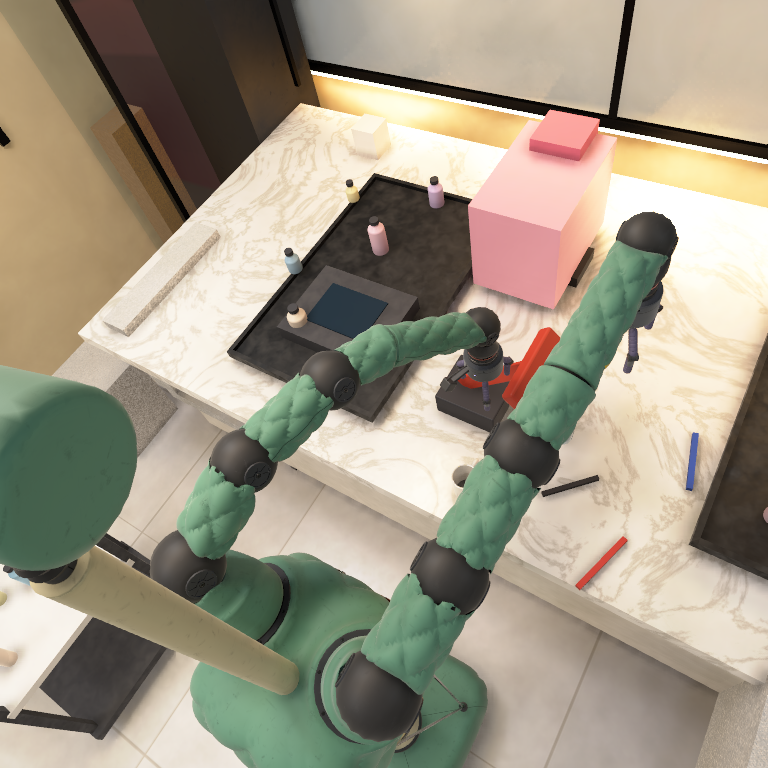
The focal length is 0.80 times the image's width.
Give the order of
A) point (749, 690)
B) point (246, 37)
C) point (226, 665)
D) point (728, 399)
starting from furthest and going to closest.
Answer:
1. point (246, 37)
2. point (728, 399)
3. point (749, 690)
4. point (226, 665)

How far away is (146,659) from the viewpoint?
225.6cm

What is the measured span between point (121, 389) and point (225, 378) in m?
0.907

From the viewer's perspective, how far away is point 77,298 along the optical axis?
10.291 feet

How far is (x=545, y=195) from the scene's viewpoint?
1692mm

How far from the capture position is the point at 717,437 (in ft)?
5.267

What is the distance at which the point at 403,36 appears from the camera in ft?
7.782

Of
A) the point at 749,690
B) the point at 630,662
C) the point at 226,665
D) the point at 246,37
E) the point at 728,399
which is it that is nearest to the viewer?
the point at 226,665

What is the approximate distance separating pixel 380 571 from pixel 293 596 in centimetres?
138.9

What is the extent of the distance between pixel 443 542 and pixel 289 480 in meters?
1.949

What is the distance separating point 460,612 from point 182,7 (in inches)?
92.32

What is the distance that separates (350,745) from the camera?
0.962m

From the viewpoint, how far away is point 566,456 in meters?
1.648

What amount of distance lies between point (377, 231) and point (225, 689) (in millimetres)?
1425

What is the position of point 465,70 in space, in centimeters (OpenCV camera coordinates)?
(30.8, -118.6, 234.5)

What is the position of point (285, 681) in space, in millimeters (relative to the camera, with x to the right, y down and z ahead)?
(-153, 461, 962)

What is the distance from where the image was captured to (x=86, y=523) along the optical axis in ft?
1.281

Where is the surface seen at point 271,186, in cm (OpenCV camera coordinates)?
(-44.9, -78.8, 247.5)

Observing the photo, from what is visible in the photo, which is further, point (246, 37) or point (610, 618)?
point (246, 37)

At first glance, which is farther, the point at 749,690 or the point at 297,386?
the point at 749,690

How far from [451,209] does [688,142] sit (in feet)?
2.705

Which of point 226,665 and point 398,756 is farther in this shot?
point 398,756

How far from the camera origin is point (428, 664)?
797mm
